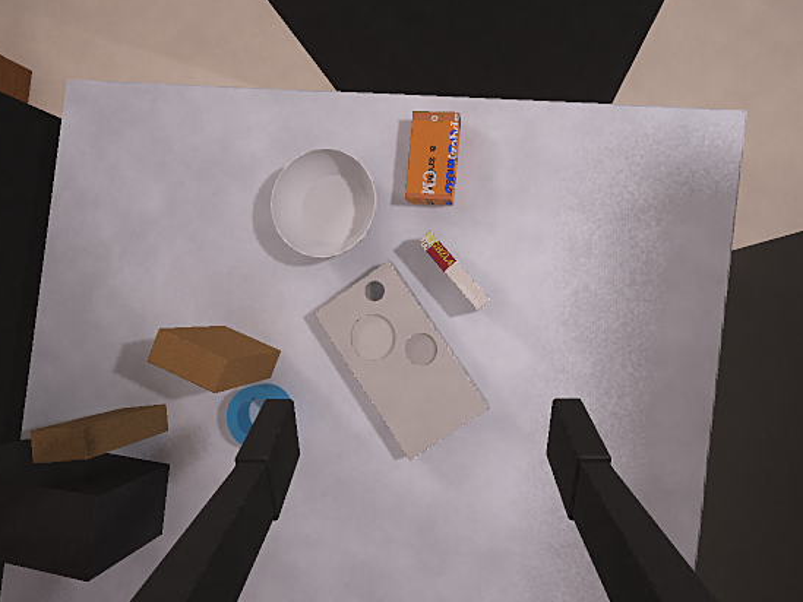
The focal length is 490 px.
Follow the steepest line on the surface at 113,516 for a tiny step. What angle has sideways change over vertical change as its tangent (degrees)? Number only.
0
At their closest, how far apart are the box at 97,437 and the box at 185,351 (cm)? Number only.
6
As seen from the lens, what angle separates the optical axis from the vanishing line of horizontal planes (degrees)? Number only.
78
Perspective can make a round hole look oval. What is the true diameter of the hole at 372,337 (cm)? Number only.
4
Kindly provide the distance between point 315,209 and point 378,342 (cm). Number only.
12
